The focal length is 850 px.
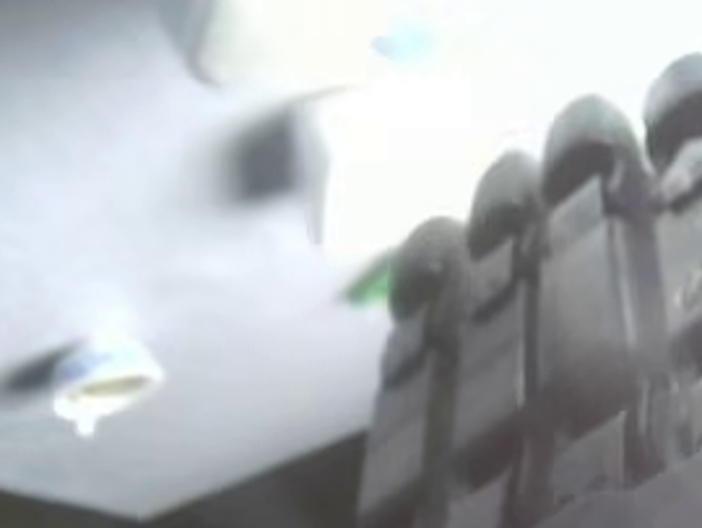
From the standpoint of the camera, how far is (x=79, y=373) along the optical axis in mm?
361

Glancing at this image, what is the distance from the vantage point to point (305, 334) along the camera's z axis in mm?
482

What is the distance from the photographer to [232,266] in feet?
1.197

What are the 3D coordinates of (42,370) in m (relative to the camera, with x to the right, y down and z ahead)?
(-0.132, 0.047, 0.384)

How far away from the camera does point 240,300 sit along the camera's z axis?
1.317 feet

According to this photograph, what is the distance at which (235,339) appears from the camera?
446mm

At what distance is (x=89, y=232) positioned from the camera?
0.295m

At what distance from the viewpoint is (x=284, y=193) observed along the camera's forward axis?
0.324 m

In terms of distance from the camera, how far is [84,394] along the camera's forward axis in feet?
1.228

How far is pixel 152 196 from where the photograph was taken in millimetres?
290
